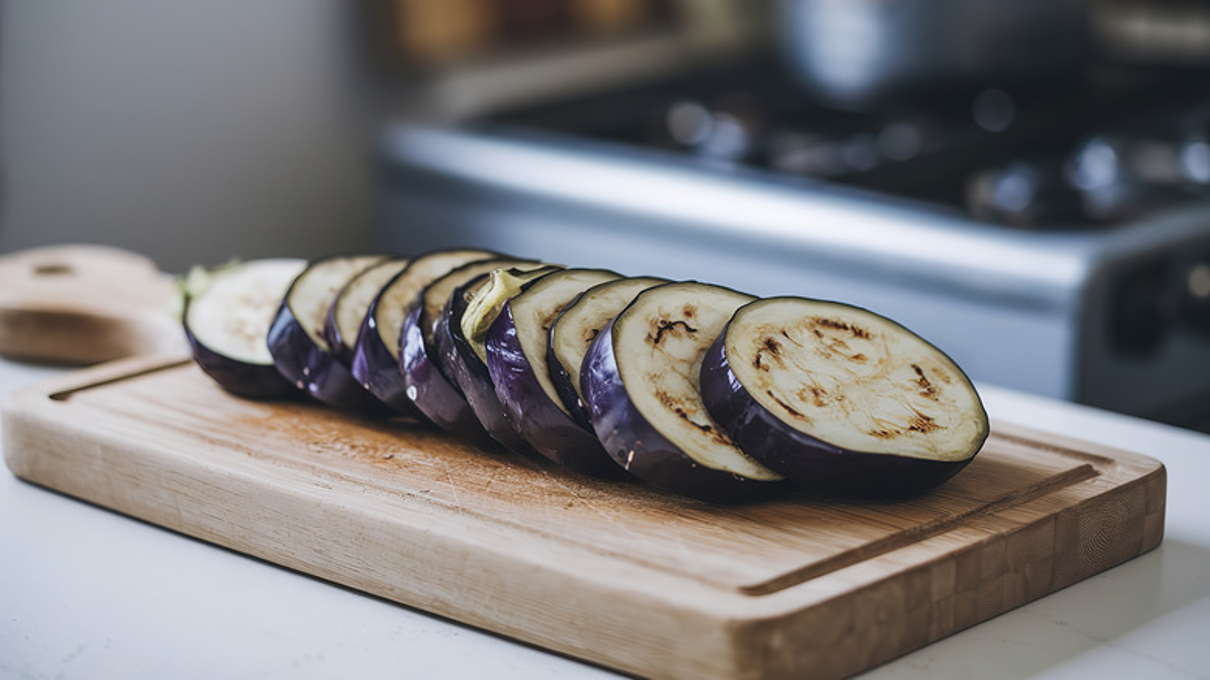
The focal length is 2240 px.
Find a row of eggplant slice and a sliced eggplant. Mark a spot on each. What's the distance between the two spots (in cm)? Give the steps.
Row of eggplant slice: at (601, 367), depth ≈ 65.9 cm
Sliced eggplant: at (841, 398), depth ≈ 66.5 cm
Difference in the image plane ≈ 7.2 cm
Depth difference = 66.5 - 65.9 = 0.6 cm
Total distance = sqrt(difference in the image plane^2 + depth difference^2) = sqrt(7.2^2 + 0.6^2) = 7.2 cm
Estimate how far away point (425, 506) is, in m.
0.665
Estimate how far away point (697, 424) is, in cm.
66.3
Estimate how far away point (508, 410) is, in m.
0.683
